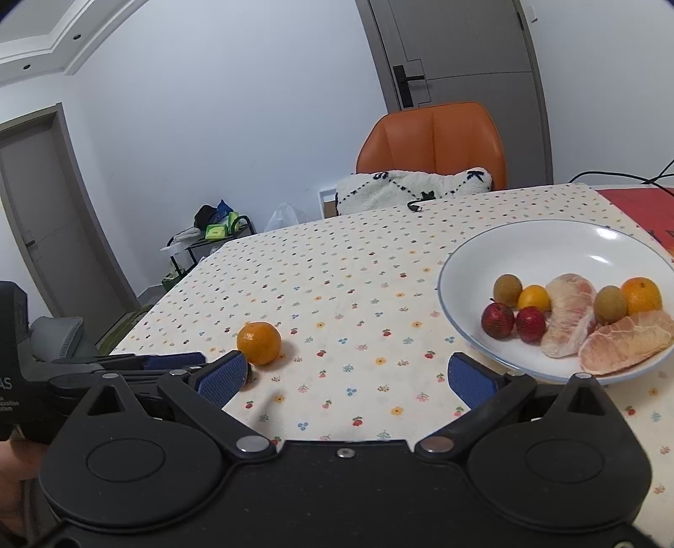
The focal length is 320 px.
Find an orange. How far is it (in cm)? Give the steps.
Pixel: (258, 342)
Opposite edges: (259, 321), (259, 366)
Apparent span = 366 − 321 = 45 px
Real span ≈ 3.7 cm
Distance from the camera = focal length × real span ÷ apparent span = 320 × 3.7 ÷ 45 = 26.3 cm
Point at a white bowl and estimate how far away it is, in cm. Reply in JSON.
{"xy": [547, 227], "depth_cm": 25.8}
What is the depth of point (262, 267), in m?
0.448
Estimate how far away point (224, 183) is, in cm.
185.6
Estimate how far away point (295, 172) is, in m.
1.745
